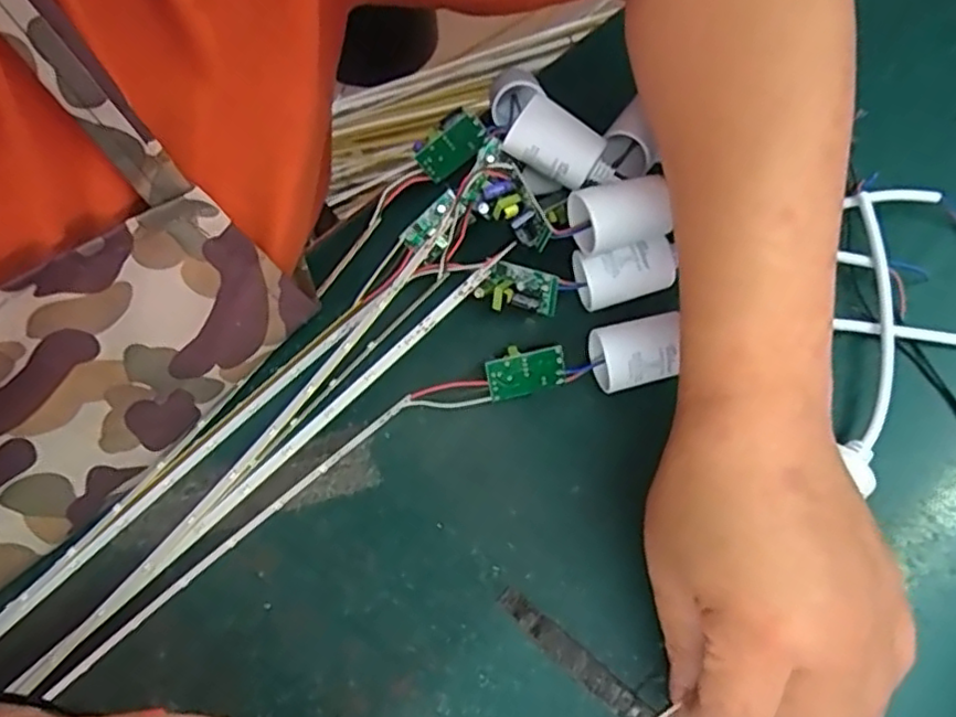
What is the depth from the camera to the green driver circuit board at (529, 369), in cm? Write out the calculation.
Edges: (486, 381), (564, 361)
Physical size across the view ~ 3.8 cm
Size in pixels = sqrt((564 - 486)**2 + (381 - 361)**2) = 81 px
Focal length ~ 690 px
Distance = focal length * physical size / size in pixels = 690 * 3.8 / 81 = 32.4 cm
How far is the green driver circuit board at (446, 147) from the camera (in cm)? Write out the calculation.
Edges: (425, 173), (479, 119)
Physical size across the view ~ 3.8 cm
Size in pixels = sqrt((479 - 425)**2 + (173 - 119)**2) = 76 px
Distance = focal length * physical size / size in pixels = 690 * 3.8 / 76 = 34.5 cm
